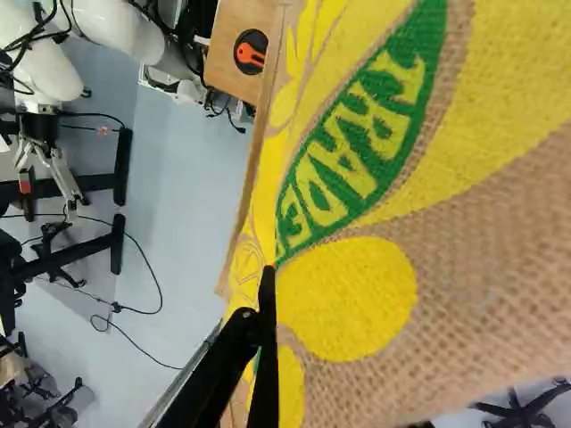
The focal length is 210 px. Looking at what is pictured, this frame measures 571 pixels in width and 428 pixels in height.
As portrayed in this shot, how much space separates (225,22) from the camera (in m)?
0.489

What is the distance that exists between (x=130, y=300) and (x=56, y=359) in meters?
1.872

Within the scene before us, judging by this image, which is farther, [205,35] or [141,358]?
[141,358]

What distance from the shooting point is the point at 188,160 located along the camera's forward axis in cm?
136.2

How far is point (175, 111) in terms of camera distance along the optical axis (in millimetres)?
1286

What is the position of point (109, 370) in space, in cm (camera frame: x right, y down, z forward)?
(-199.4, 159.6, 223.9)

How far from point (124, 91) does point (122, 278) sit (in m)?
1.455

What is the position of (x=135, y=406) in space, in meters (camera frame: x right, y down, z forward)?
(-1.781, 2.060, 2.319)

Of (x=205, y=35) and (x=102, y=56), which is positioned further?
(x=102, y=56)

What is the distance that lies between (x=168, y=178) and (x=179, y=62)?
0.888 metres

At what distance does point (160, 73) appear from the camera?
28.94 inches

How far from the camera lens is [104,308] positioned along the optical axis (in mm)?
1968

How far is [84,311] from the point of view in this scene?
2.061m

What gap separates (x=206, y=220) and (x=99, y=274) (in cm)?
127.9

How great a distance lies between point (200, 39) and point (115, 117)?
1122 mm

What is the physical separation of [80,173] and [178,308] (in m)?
1.292

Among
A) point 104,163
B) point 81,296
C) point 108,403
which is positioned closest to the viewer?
point 104,163

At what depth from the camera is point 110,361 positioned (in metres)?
2.186

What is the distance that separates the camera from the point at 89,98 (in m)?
1.388

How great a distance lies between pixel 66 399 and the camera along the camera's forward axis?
7.563 ft

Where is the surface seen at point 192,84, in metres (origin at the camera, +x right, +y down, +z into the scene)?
(-0.373, -0.514, 0.775)

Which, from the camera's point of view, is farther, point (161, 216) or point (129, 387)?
point (129, 387)

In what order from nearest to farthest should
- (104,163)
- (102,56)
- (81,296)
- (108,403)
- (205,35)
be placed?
(205,35)
(102,56)
(104,163)
(81,296)
(108,403)
